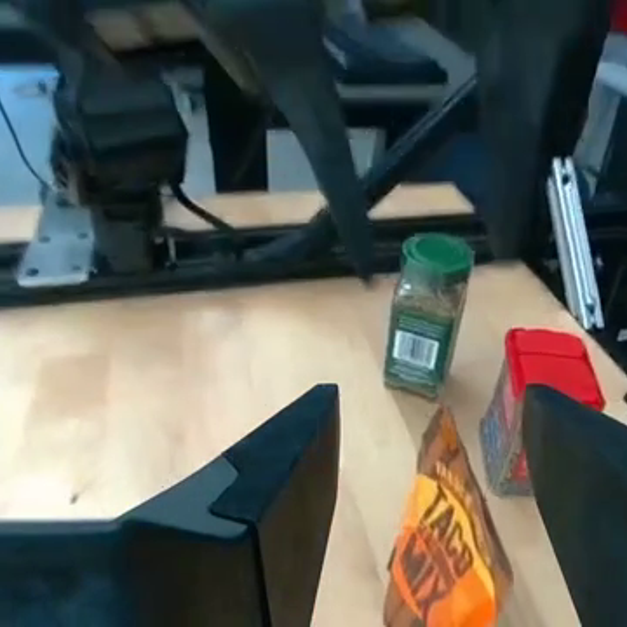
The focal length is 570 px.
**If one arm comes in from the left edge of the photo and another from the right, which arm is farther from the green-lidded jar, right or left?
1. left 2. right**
1. left

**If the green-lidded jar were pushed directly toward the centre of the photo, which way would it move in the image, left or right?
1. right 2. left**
2. left

